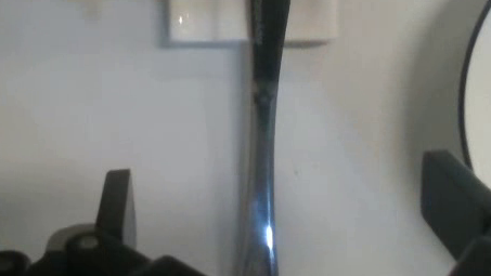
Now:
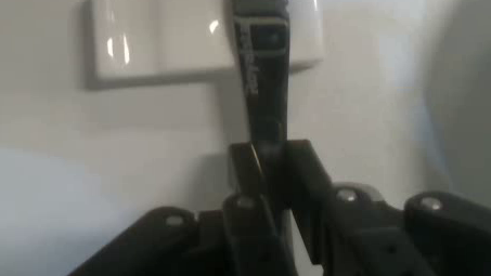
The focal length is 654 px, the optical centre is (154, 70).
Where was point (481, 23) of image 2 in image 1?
[461, 21]
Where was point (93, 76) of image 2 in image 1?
[167, 39]
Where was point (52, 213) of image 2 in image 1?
[129, 133]
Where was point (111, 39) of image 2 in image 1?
[181, 13]
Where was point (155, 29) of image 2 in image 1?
[213, 8]
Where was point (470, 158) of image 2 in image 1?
[440, 121]
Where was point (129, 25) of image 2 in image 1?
[195, 3]
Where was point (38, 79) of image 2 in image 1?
[125, 37]
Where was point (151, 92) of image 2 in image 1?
[206, 53]
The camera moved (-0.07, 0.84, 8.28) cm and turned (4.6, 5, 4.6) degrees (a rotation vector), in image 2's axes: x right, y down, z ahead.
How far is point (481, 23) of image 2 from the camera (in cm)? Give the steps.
Same point in image 1: (461, 21)
Lens distortion: small
Corrected for the turn = (461, 21) rotated by (-4.6, -5, -4.6) degrees = (390, 53)
Shift in x = 390 - 481 = -91 px
Pixels from centre = 390 - 154 = 236 px
Depth = (focal length * move right - pixels from centre * move ahead) / shift = (654 * (-0.07) - 236 * 8.28) / (-91) = (-45.78 - 1954.08) / (-91) = -1999.86 / (-91) = 22.0 cm
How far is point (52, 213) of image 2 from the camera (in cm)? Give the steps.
Same point in image 1: (129, 133)
Lens distortion: small
Corrected for the turn = (129, 133) rotated by (-4.6, -5, -4.6) degrees = (78, 191)
Shift in x = 78 - 52 = 26 px
Pixels from centre = 78 - 154 = -76 px
Depth = (focal length * move right - pixels from centre * move ahead) / shift = (654 * (-0.07) - (-76) * 8.28) / 26 = (-45.78 - (-629.28)) / 26 = 583.5 / 26 = 22.4 cm
